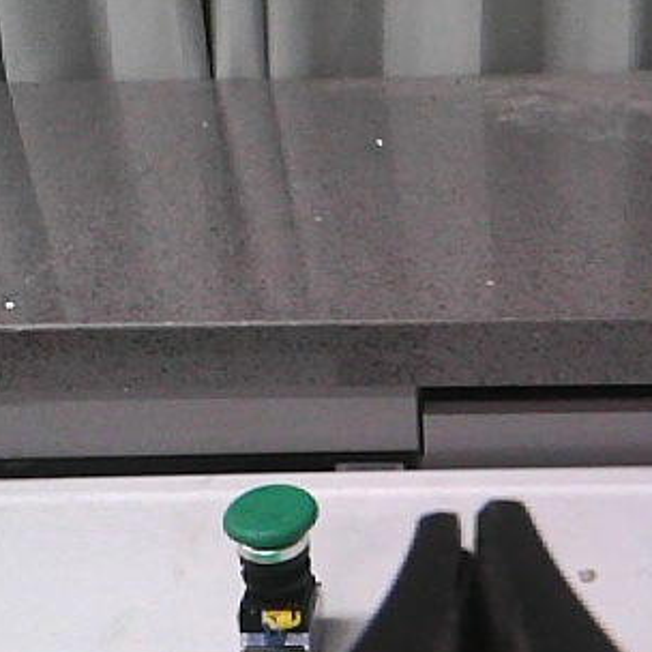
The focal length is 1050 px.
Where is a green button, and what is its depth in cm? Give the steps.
Location: (269, 517)
Opposite edges: (224, 516), (316, 516)
Size in pixels = 316 - 224 = 92 px
True size ~ 3.8 cm
Distance = focal length * true size / size in pixels = 1050 * 3.8 / 92 = 43.4 cm
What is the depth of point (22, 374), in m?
0.564
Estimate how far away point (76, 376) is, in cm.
56.4
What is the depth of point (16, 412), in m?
0.589
